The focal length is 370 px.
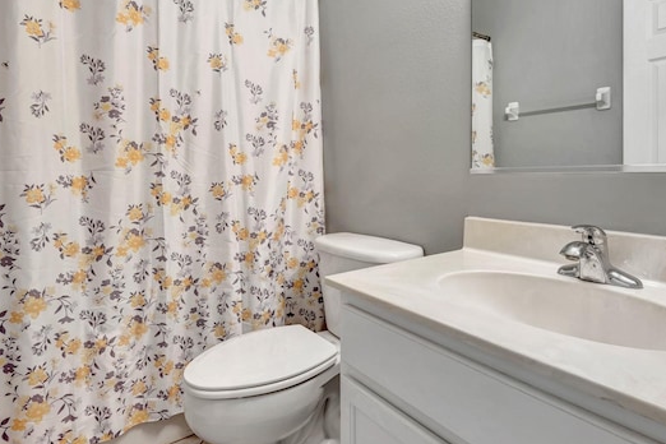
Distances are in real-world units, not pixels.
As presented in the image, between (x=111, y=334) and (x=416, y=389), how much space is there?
1.14 meters

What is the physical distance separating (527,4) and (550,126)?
1.11ft

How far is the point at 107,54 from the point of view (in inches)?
49.2

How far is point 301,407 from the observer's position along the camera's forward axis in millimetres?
1080

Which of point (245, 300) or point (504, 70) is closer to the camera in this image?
point (504, 70)

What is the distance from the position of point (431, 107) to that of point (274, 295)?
0.99m

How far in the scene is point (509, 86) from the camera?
3.29ft

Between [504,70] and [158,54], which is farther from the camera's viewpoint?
[158,54]

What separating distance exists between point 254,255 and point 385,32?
1000mm

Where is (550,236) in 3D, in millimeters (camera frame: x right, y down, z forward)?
(538, 36, 887)

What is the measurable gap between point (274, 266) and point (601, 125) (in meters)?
1.25

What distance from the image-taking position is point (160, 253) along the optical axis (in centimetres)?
138

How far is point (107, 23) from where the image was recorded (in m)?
1.25

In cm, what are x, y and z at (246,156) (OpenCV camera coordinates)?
(-34, -27, 150)

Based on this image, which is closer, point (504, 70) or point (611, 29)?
point (611, 29)

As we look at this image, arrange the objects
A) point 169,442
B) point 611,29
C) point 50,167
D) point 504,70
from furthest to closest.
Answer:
point 169,442 > point 50,167 > point 504,70 > point 611,29

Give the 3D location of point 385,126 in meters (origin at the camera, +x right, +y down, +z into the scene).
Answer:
(0.20, -0.35, 1.36)

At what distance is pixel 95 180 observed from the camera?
1.27 m

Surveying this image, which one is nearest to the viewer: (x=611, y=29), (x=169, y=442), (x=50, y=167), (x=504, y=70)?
(x=611, y=29)

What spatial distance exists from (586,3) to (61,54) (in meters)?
1.48

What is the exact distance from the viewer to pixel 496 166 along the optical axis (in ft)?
3.36

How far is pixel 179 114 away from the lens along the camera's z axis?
1376 millimetres

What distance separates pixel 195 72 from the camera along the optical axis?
1392 millimetres
